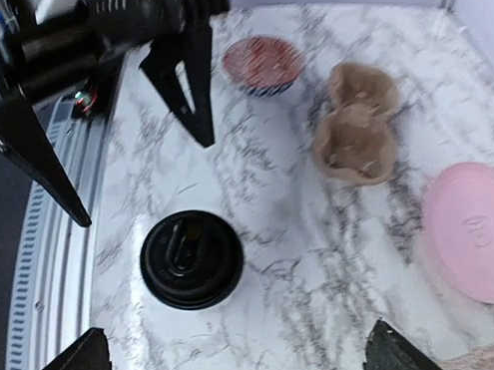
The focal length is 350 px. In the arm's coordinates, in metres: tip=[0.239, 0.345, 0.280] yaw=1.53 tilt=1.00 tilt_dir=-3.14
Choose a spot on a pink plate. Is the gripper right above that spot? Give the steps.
Pink plate: pixel (479, 216)
Where the gripper would land: (255, 358)
Gap right in the picture ≈ 0.312 m
Gap up in the picture ≈ 0.143 m
Picture right, in the arm's axes = (cos(yaw), sin(yaw)) = (cos(1.53), sin(1.53)) = (0.041, 0.999)
Picture up, in the arm's axes = (-sin(yaw), cos(yaw)) = (-0.999, 0.041)
Move = gap right * picture right + gap up * picture up = 0.312 * (0.041, 0.999) + 0.143 * (-0.999, 0.041) = (-0.130, 0.318) m
Goal = tip + move = (0.239, 0.345) + (-0.130, 0.318) = (0.109, 0.663) m
Length of the move = sqrt((-0.130)^2 + 0.318^2) = 0.344 m
Lined up (within 0.02 m)? 0.344 >= 0.02, so no
